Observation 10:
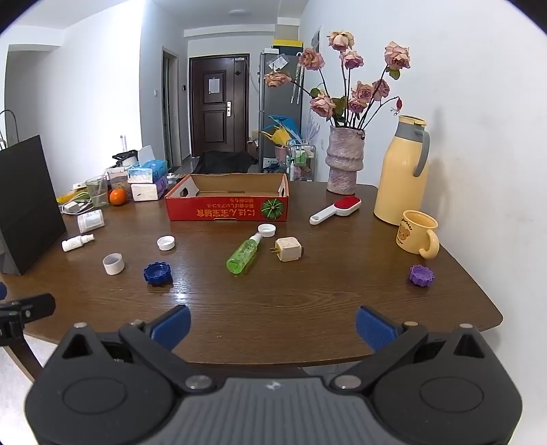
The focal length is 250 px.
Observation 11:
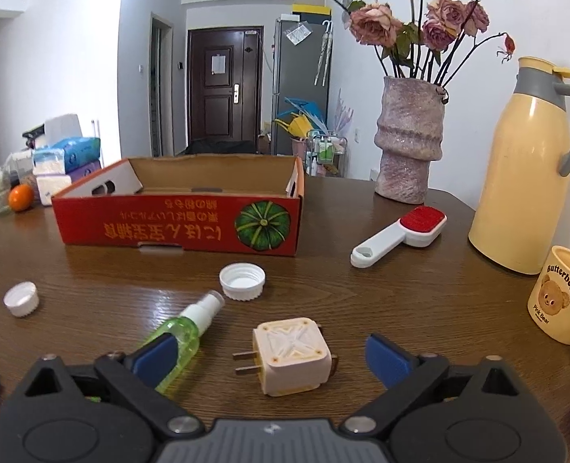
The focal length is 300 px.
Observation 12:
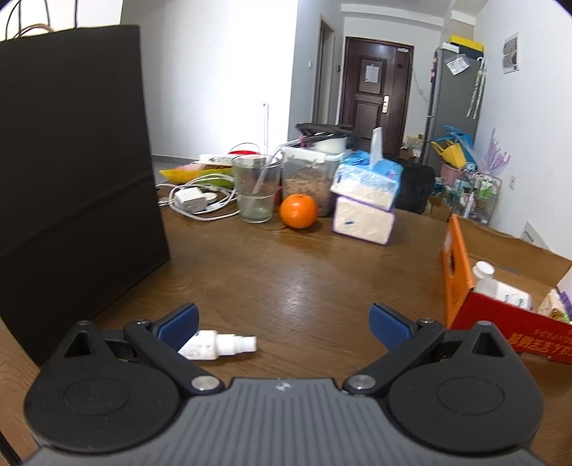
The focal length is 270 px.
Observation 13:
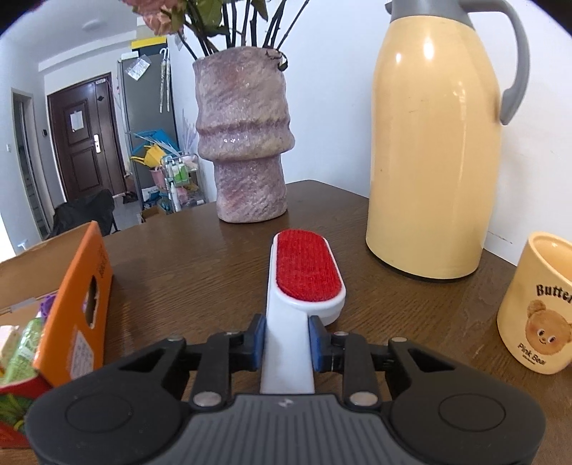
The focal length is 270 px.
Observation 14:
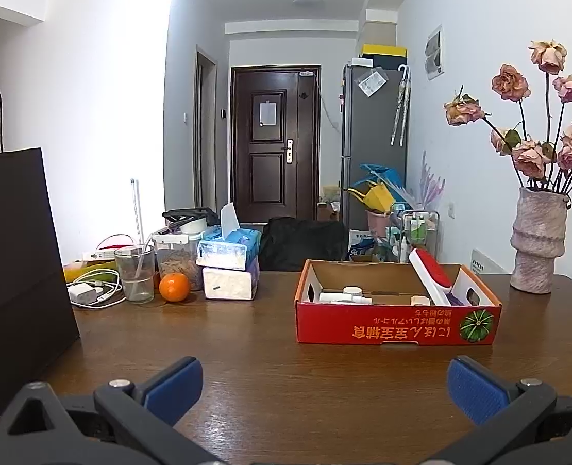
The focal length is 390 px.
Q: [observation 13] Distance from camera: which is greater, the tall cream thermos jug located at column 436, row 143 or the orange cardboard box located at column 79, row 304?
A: The tall cream thermos jug.
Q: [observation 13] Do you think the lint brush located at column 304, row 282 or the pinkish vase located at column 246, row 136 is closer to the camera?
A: The lint brush.
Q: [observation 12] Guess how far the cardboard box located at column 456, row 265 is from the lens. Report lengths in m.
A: 0.308 metres.
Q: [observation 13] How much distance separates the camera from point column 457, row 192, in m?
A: 0.185 metres.
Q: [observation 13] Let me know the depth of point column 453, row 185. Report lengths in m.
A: 0.183 metres.
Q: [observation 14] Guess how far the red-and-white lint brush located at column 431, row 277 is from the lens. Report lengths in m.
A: 0.650 metres.
